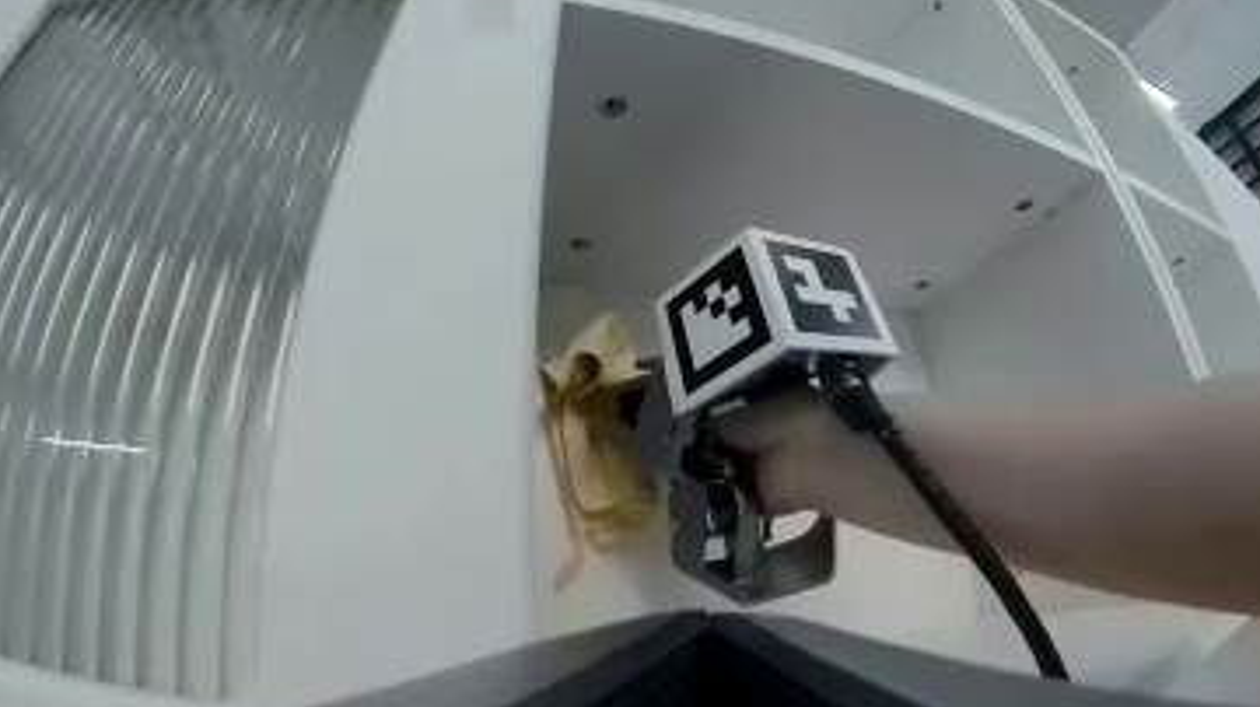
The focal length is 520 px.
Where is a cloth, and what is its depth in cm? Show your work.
Location: (589, 449)
Endpoints: (581, 331), (610, 546)
Span in the image = sqrt((610 - 581)^2 + (546 - 331)^2) = 217 px
Physical span ≈ 14.7 cm
Depth = focal length * physical span / span in the image = 520 * 14.7 / 217 = 35.2 cm
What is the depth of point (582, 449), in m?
0.345
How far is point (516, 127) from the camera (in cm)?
14.8
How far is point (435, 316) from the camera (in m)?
0.117
